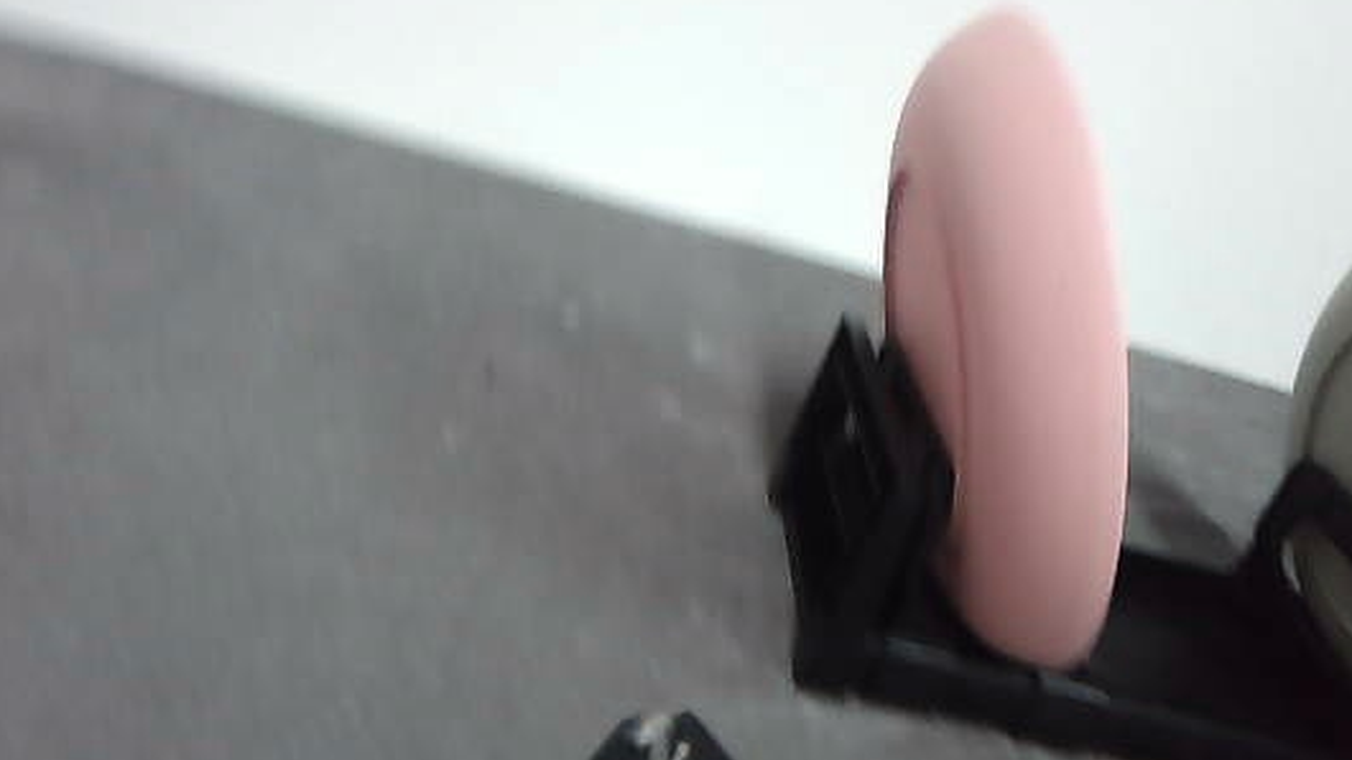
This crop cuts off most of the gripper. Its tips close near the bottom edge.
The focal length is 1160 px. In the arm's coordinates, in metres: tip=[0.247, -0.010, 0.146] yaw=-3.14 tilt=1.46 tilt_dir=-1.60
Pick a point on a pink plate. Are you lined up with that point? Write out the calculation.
Pink plate: at (1014, 332)
Going straight down, the gripper lands: below the image
Gap right in the image ≈ 0.083 m
Gap up in the image ≈ 0.165 m
Image right, in the arm's axes = (cos(yaw), sin(yaw)) = (cos(-3.14), sin(-3.14)) = (-1.000, -0.002)
Image up, in the arm's axes = (-sin(yaw), cos(yaw)) = (0.002, -1.000)
Move = gap right * image right + gap up * image up = 0.083 * (-1.000, -0.002) + 0.165 * (0.002, -1.000) = (-0.083, -0.165) m
New position = tip + move = (0.247, -0.010) + (-0.083, -0.165) = (0.164, -0.175) m
Length of the move = sqrt((-0.083)^2 + (-0.165)^2) = 0.185 m
Lined up (within 0.02 m)? 0.185 >= 0.02, so no
